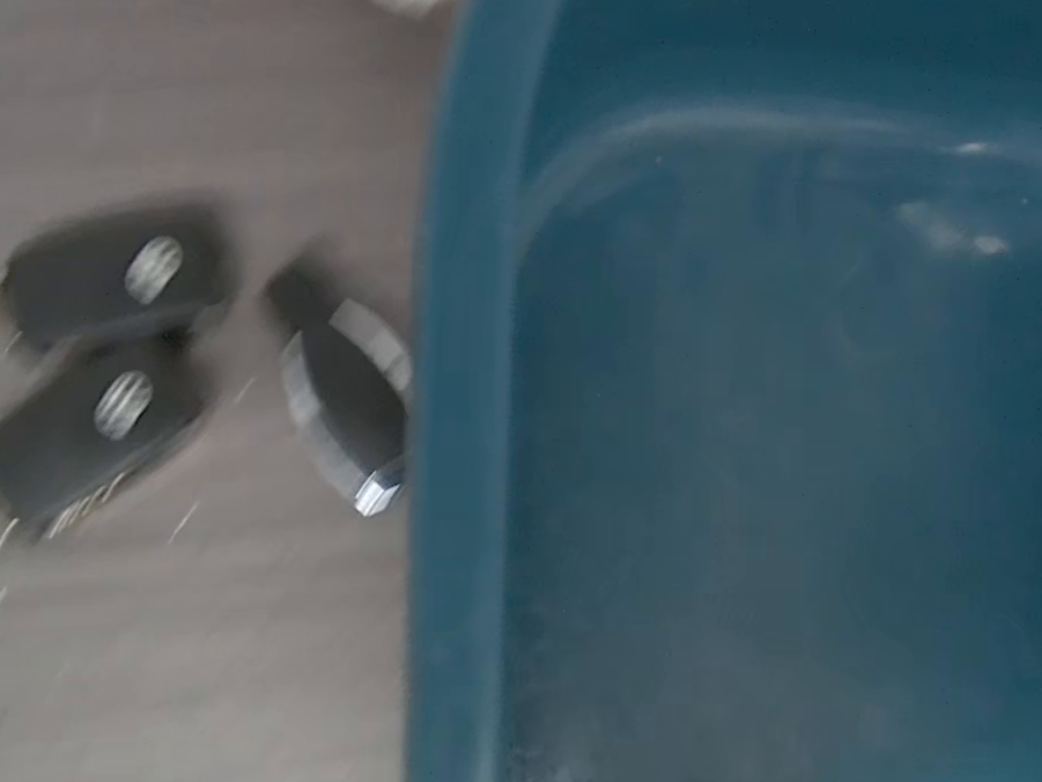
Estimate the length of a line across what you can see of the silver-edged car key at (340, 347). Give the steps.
Actual size ≈ 8.1 cm
Edges: (319, 253), (378, 513)
Apparent size = √((378 − 319)² + (513 − 253)²) = 267 px
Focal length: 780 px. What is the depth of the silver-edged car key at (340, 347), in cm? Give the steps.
Depth = focal length × actual size / apparent size = 780 × 8.1 / 267 = 23.7 cm
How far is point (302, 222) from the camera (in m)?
0.255
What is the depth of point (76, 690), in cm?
23.3
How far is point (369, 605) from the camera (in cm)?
24.0
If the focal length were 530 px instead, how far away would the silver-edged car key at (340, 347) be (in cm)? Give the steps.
Depth = focal length × actual size / apparent size = 530 × 8.1 / 267 = 16.1 cm
